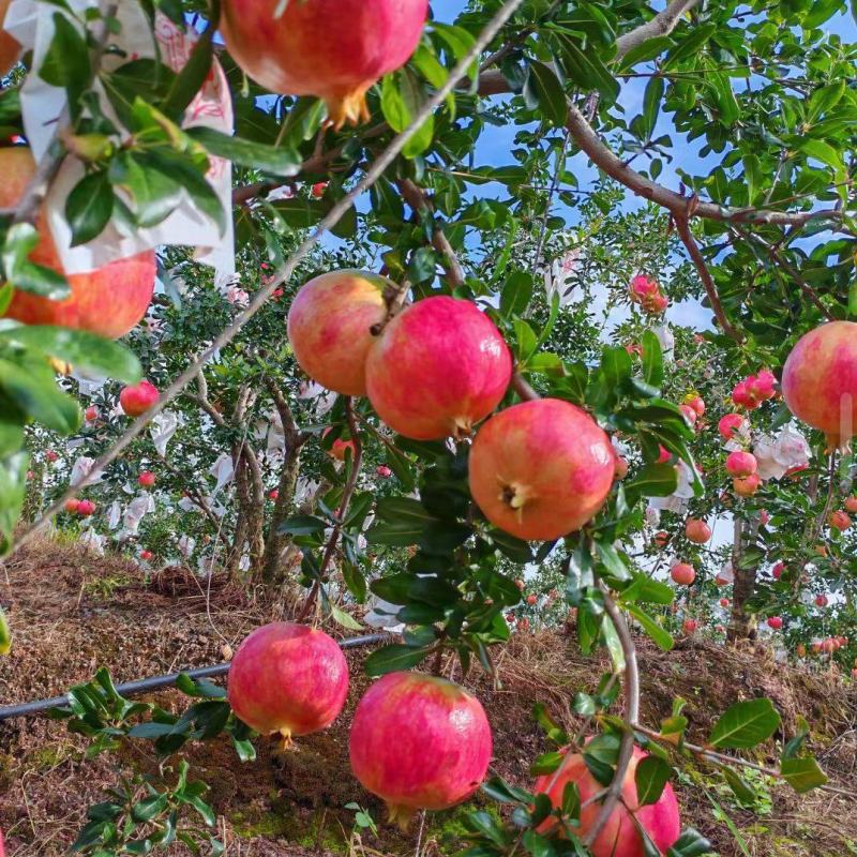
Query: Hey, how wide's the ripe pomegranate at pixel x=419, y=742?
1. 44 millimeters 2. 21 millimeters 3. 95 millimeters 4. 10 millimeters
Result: 3
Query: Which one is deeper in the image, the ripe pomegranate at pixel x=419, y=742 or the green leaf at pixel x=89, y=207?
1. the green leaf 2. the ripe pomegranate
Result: 2
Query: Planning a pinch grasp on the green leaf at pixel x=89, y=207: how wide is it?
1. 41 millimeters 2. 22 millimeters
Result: 2
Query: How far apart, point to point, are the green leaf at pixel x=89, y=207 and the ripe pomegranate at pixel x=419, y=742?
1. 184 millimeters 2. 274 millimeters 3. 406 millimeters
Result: 3
